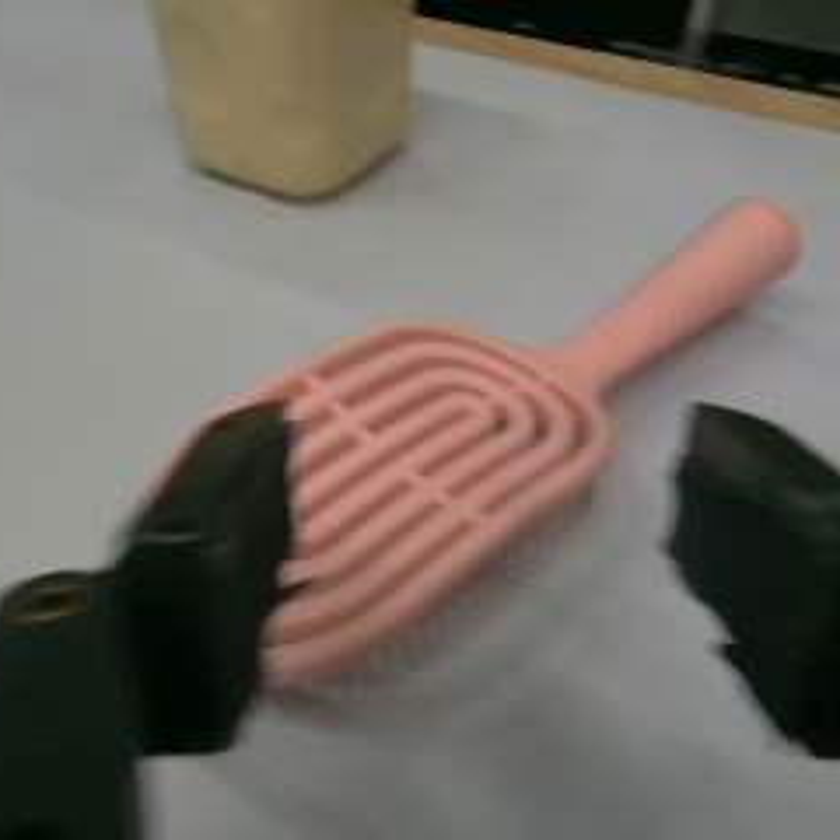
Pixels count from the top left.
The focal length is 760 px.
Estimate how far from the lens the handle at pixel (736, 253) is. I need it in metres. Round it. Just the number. 0.24
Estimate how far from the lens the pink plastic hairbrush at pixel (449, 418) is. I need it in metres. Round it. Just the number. 0.19
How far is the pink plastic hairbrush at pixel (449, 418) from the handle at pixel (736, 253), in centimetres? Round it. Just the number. 12
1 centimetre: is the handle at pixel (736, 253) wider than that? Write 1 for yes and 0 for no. 1
